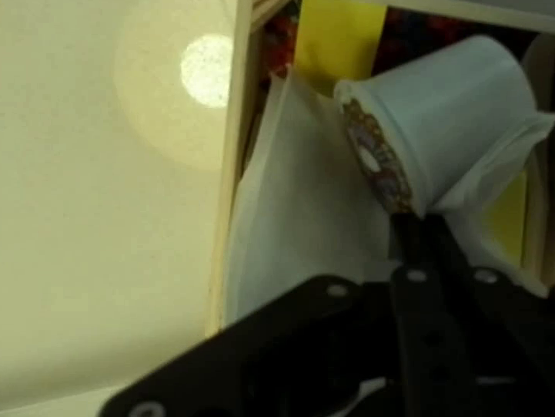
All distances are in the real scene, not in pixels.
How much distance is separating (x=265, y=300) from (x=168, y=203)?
0.12 metres

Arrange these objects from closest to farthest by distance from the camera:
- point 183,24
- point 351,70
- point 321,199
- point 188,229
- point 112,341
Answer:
point 321,199 < point 351,70 < point 183,24 < point 188,229 < point 112,341

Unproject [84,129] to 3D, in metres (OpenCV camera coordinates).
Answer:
(-0.084, -0.034, 0.251)

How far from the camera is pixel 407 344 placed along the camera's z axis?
95 millimetres

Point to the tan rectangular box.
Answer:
(432, 5)

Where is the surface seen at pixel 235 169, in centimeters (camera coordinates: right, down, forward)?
(-1.5, -1.4, 20.2)

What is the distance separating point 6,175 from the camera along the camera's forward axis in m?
0.26

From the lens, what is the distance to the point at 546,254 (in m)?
0.21

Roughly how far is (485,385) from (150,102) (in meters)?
0.19

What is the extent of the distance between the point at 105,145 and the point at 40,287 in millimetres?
84

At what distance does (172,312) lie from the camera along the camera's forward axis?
28.6 cm

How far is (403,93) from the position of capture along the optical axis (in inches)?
6.17

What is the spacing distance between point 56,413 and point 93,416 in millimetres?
20

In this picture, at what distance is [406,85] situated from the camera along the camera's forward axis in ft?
0.52

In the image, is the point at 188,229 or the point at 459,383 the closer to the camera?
the point at 459,383

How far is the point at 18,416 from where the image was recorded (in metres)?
0.32

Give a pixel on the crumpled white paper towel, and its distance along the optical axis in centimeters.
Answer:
(309, 203), 17.4 centimeters

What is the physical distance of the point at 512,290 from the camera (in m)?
0.12

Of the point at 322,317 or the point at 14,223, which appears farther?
the point at 14,223
